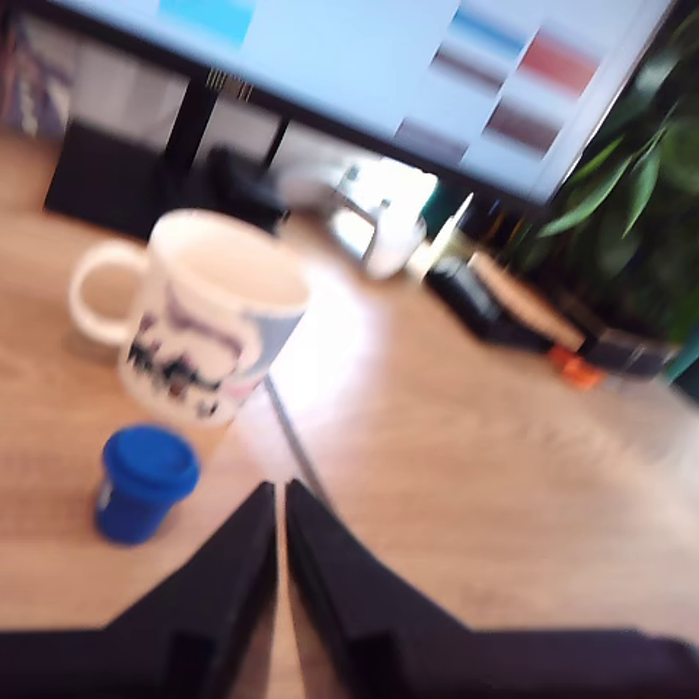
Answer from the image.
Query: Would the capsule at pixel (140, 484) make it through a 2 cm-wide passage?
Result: nope
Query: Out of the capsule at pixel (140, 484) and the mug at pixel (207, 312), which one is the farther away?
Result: the mug
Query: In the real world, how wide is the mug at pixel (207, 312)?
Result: roughly 9.9 cm
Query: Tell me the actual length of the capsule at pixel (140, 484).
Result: roughly 4.6 cm
